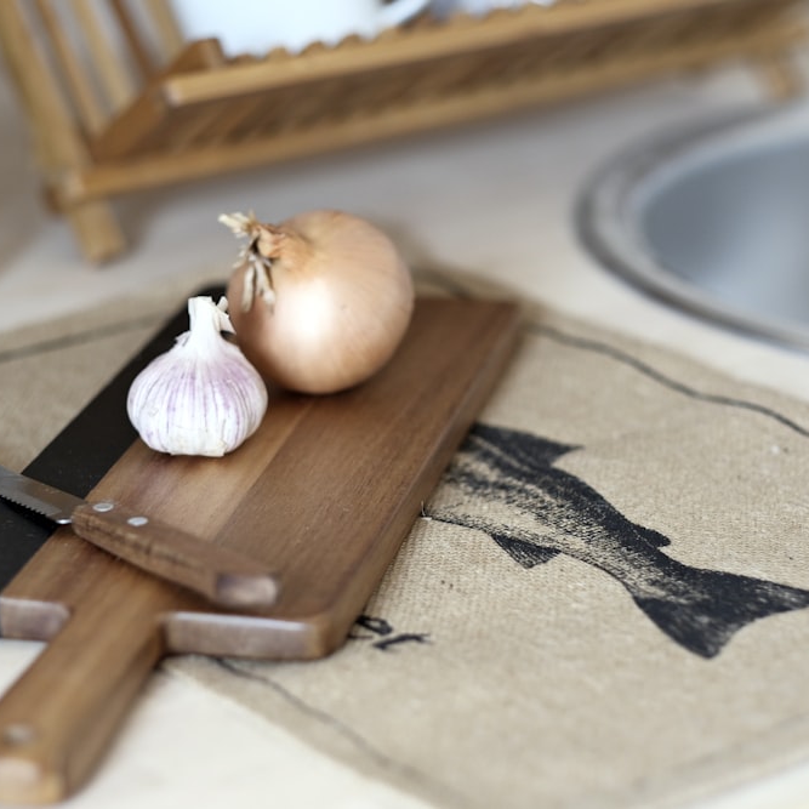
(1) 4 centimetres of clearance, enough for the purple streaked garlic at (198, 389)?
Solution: no
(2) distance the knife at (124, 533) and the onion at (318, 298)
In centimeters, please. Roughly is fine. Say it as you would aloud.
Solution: seventeen centimetres
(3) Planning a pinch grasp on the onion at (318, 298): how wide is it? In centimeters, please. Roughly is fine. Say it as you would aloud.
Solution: nine centimetres
